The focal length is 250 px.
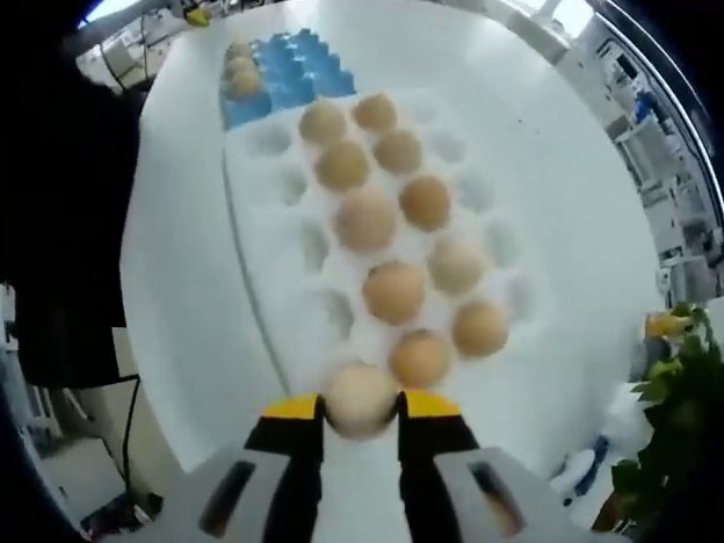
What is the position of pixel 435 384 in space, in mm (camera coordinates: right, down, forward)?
(52, 80, 155)

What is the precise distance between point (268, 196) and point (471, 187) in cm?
17.6

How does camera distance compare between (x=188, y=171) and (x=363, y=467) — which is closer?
(x=363, y=467)

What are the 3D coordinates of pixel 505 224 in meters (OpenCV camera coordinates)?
(0.138, -0.046, 0.204)

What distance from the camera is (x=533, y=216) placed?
0.232 meters

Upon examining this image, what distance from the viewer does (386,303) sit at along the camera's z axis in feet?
0.513

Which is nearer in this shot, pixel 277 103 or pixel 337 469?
pixel 337 469

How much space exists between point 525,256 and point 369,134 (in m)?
0.197

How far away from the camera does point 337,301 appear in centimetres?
16.7

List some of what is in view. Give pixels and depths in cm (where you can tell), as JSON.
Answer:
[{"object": "white tray", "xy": [260, 272], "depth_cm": 16.8}, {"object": "tan egg", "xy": [359, 398], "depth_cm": 9.1}, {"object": "blue egg tray", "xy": [290, 65]}]

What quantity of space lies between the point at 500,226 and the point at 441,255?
3.44 inches

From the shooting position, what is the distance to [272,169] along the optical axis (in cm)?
18.0

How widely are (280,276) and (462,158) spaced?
0.198 m

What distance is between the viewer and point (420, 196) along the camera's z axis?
0.563 ft

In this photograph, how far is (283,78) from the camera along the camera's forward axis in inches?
8.29

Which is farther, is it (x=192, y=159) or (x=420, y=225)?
(x=192, y=159)

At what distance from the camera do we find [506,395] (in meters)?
0.185

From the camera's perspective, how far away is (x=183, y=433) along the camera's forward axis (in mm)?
149
